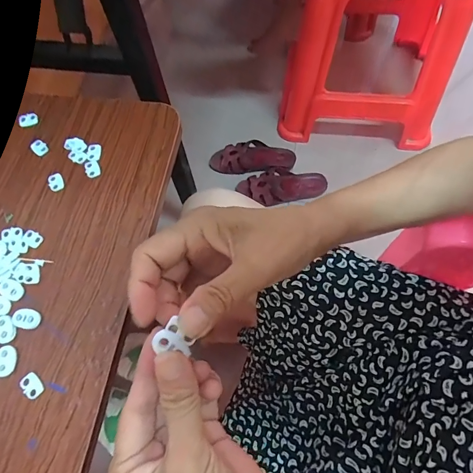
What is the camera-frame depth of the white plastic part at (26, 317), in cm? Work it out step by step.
Edges: (11, 319), (41, 319)
Actual size parallel to the image plane ~ 2.5 cm
Apparent size = 41 - 11 = 30 px
Focal length ~ 370 px
Distance = focal length * actual size / apparent size = 370 * 2.5 / 30 = 30.8 cm
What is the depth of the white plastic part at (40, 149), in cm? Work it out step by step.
Edges: (33, 141), (45, 154)
Actual size parallel to the image plane ~ 1.8 cm
Apparent size = sqrt((45 - 33)**2 + (154 - 141)**2) = 18 px
Distance = focal length * actual size / apparent size = 370 * 1.8 / 18 = 37.0 cm
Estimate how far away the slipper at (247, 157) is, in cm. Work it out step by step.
Edges: (208, 163), (295, 155)
Actual size parallel to the image plane ~ 22.6 cm
Apparent size = sqrt((295 - 208)**2 + (163 - 155)**2) = 87 px
Distance = focal length * actual size / apparent size = 370 * 22.6 / 87 = 96.1 cm
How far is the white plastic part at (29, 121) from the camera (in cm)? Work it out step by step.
Edges: (17, 120), (38, 120)
Actual size parallel to the image plane ~ 2.2 cm
Apparent size = 38 - 17 = 21 px
Distance = focal length * actual size / apparent size = 370 * 2.2 / 21 = 38.8 cm
